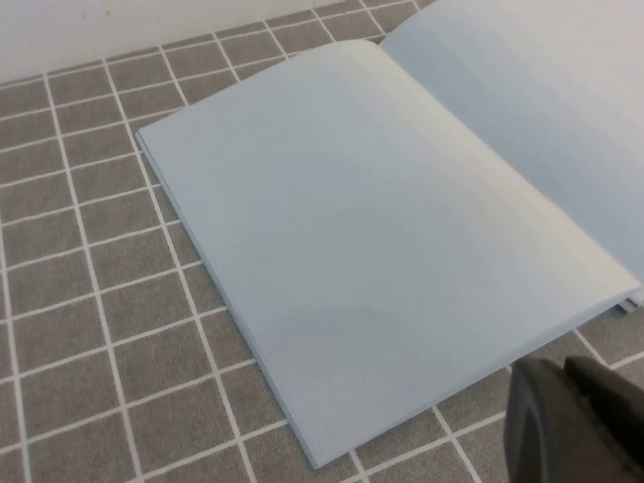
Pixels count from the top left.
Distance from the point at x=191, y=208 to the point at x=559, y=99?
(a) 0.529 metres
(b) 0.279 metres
(b)
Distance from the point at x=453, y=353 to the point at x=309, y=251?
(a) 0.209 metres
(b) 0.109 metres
(b)
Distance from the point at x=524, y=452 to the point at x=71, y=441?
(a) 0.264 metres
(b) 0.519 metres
(a)
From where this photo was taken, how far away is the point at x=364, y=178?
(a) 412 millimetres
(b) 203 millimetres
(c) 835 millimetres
(a)
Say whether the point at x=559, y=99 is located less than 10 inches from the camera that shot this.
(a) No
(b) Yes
(a)
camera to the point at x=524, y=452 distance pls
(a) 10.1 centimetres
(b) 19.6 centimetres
(a)
